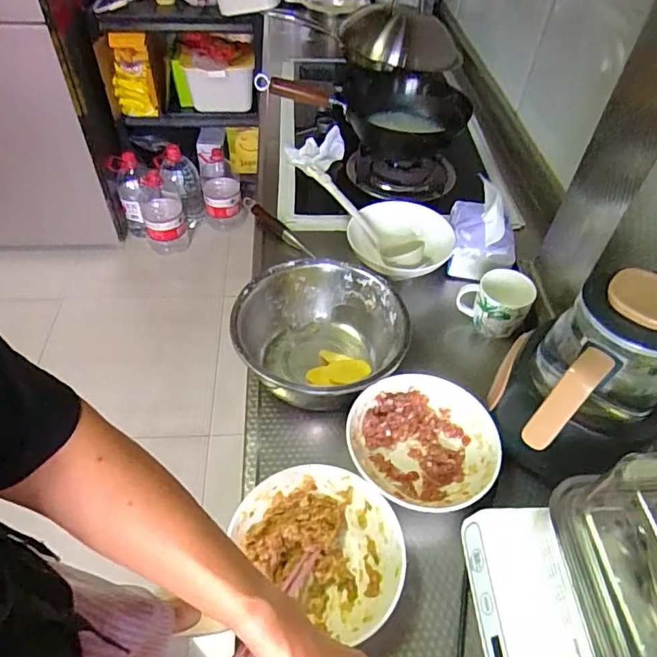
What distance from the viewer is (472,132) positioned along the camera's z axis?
3.209ft

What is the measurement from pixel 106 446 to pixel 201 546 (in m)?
0.099

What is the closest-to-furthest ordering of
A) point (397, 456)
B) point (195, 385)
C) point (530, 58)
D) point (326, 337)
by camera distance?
1. point (397, 456)
2. point (326, 337)
3. point (530, 58)
4. point (195, 385)

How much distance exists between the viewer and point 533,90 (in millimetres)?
1222

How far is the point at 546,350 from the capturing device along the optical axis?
59.8cm

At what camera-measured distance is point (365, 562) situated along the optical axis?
54.6 cm

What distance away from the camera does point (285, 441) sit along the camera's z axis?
660 mm

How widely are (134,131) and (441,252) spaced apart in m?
1.663

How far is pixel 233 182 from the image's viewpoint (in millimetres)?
2118

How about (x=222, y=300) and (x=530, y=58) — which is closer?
(x=530, y=58)

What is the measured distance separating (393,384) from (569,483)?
0.770ft

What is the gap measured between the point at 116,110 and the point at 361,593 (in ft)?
6.678

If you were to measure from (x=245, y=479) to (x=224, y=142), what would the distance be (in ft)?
5.694

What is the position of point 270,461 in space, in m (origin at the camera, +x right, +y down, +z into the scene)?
(-0.074, 0.168, 0.638)

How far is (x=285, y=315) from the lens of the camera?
0.772 meters

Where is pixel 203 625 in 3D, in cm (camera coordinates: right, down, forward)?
(-29.6, 70.0, 119.0)

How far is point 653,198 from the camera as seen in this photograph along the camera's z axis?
0.605 m

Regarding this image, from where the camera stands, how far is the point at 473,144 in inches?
39.12

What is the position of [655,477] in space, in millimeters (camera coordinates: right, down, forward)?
(311, 142, 488)

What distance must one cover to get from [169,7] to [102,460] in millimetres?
1938

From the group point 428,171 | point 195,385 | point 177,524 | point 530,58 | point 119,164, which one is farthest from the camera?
point 119,164

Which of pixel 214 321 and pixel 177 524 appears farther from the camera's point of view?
pixel 214 321
